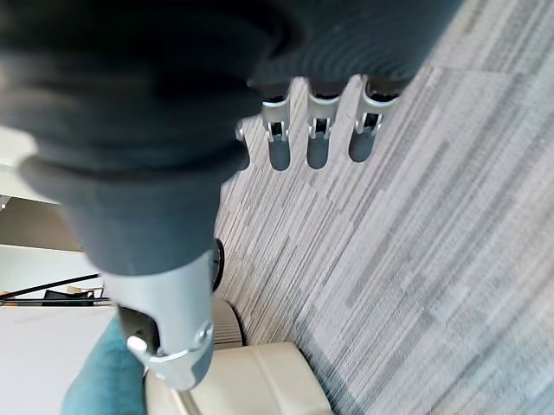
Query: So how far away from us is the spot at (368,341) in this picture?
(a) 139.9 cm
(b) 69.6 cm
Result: (b) 69.6 cm
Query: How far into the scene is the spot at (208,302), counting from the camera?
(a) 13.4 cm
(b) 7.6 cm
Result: (b) 7.6 cm
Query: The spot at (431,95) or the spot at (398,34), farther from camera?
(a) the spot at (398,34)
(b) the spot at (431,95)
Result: (b) the spot at (431,95)
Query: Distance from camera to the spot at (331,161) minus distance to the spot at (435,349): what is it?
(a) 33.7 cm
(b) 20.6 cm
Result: (a) 33.7 cm
